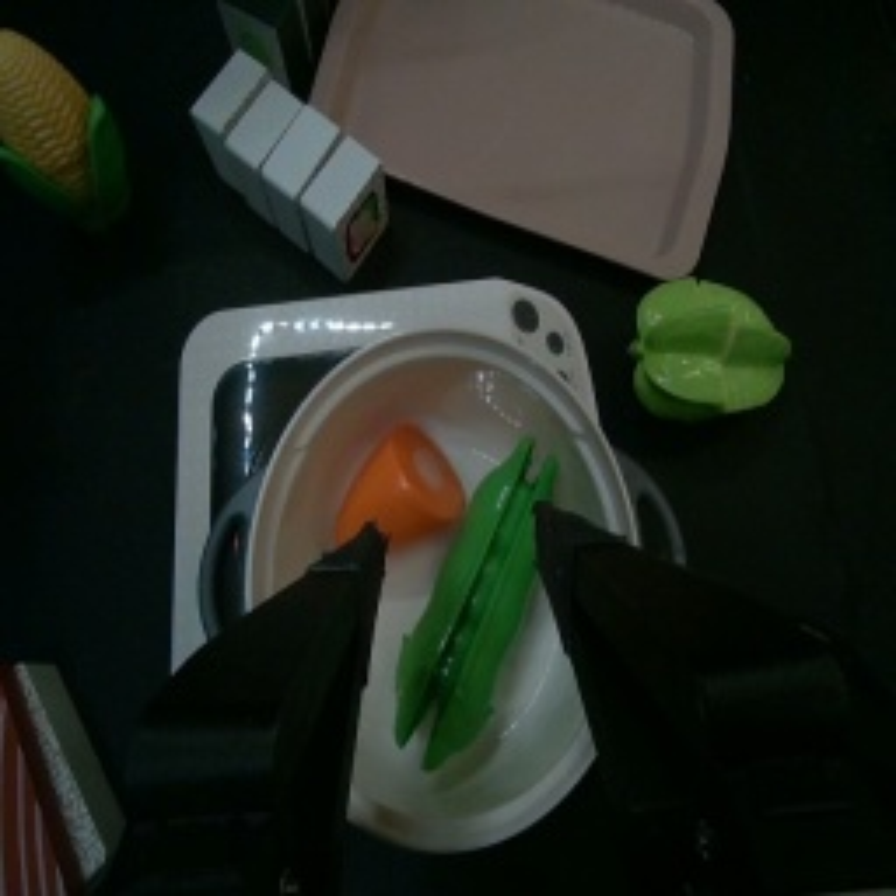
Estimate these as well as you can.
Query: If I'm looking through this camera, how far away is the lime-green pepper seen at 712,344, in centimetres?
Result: 23.2 centimetres
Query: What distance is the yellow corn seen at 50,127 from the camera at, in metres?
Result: 0.230 metres
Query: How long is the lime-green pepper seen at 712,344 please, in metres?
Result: 0.069 metres
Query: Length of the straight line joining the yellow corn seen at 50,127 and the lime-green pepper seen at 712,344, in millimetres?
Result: 289 millimetres
